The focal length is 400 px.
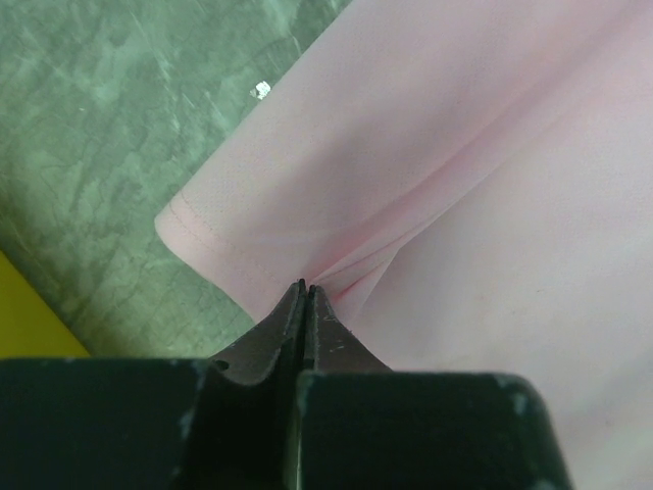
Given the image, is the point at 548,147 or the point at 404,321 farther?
the point at 404,321

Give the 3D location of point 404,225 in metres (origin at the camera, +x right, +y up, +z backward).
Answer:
(0.032, 0.009, -0.159)

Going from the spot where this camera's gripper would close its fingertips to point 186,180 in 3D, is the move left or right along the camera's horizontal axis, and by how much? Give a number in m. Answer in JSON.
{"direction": "left", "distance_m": 0.049}

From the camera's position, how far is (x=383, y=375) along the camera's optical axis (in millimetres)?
33

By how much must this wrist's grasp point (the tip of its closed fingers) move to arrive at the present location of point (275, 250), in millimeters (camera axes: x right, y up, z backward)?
(-14, 16, -14)

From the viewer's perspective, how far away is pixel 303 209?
15.8cm

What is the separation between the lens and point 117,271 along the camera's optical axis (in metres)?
0.170

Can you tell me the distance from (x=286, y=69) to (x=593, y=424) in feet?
0.680

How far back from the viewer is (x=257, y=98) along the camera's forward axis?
0.148 m

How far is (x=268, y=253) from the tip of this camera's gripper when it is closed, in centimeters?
2.7

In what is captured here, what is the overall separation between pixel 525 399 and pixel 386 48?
0.446 feet

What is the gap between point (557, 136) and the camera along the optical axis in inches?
5.91

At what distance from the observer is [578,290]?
168mm

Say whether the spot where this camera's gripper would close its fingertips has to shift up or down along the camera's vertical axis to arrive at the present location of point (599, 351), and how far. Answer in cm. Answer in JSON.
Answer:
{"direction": "down", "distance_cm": 2.9}

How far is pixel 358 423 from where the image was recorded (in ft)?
0.102

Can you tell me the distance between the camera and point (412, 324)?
173 mm

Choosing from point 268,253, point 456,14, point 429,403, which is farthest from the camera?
point 268,253

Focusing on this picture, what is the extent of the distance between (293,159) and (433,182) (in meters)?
0.054

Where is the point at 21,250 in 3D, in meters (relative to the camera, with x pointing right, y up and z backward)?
(-0.129, -0.001, -0.168)

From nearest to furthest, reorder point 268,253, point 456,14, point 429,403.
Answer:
point 429,403 → point 456,14 → point 268,253

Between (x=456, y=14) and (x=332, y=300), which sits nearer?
(x=456, y=14)

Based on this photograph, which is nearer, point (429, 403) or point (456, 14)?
point (429, 403)

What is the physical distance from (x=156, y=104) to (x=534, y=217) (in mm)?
154

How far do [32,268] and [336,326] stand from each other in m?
0.147

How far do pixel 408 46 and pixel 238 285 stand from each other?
113 millimetres

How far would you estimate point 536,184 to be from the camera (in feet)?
0.511

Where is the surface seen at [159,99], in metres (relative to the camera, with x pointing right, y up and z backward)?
(-0.062, 0.056, -0.149)
